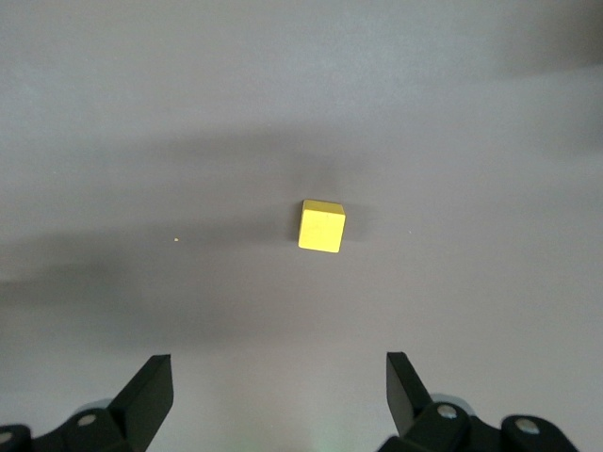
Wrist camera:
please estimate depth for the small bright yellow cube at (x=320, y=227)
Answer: 0.430 m
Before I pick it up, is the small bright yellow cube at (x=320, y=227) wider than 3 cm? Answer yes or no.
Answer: yes
